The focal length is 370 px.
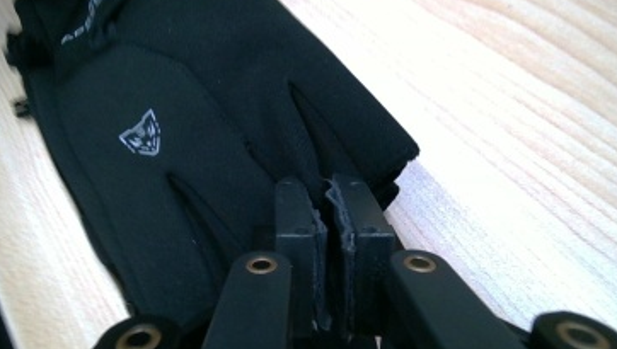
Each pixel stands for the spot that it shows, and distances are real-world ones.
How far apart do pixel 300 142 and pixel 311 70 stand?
0.093 ft

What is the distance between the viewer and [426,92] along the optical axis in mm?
155

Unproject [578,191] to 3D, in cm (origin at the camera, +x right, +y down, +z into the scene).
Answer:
(9.5, 0.6, 13.5)

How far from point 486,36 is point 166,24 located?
13.6cm

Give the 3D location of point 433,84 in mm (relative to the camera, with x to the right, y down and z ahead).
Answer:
(51, -37, 156)

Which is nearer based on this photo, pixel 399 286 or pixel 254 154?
pixel 399 286

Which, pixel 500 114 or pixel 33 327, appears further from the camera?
pixel 500 114

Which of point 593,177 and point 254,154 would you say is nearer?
point 254,154

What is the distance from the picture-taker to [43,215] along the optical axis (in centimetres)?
14.1

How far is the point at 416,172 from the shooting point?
141 mm

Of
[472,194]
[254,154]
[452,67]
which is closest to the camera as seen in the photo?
[254,154]

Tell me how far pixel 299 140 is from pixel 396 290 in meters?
0.056

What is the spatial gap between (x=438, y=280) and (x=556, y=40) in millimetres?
147

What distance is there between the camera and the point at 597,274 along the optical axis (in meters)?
0.124

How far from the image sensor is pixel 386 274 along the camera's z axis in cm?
7.1

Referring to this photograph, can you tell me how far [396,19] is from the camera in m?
0.172

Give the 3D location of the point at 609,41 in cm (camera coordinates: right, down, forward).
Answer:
(12.4, -5.5, 16.0)

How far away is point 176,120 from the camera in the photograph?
4.86 inches

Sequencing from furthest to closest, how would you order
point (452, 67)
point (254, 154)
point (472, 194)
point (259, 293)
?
point (452, 67) → point (472, 194) → point (254, 154) → point (259, 293)

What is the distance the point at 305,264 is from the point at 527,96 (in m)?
0.126

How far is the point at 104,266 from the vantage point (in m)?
0.123

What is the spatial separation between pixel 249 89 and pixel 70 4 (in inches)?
4.55

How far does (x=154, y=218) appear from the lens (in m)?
0.115
